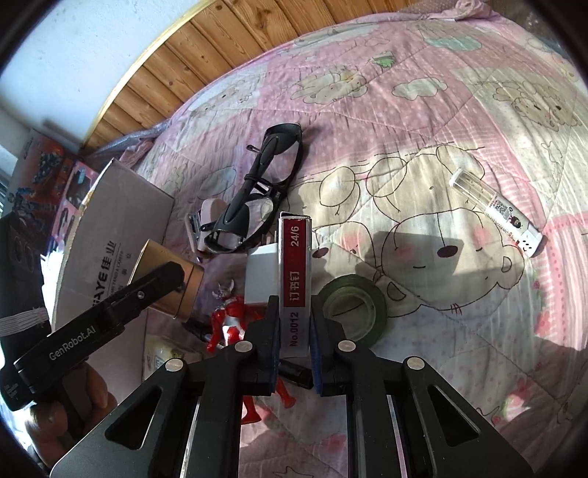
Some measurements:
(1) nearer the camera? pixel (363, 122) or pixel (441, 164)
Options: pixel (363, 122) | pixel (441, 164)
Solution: pixel (441, 164)
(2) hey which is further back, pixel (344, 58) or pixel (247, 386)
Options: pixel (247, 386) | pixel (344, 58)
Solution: pixel (344, 58)
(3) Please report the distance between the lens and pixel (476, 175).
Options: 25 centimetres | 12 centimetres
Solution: 12 centimetres
